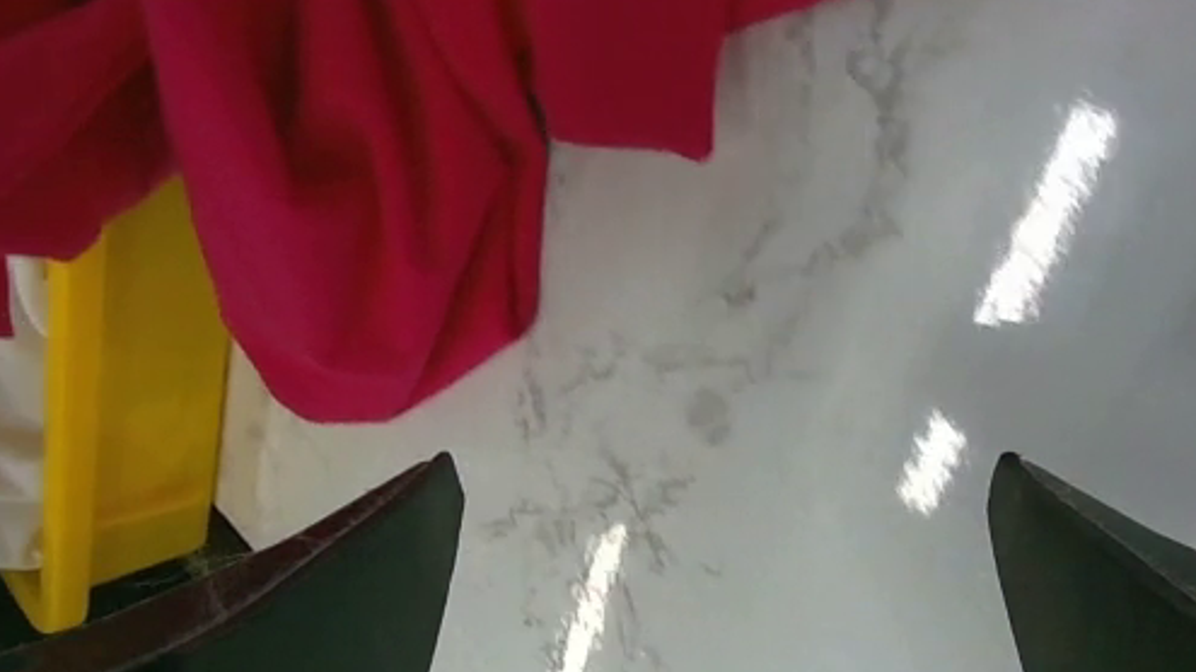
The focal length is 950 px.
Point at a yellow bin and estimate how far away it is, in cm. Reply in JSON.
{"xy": [136, 339], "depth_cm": 31.6}
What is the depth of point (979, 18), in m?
0.170
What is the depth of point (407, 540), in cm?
12.5
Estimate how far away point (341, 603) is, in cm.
10.4
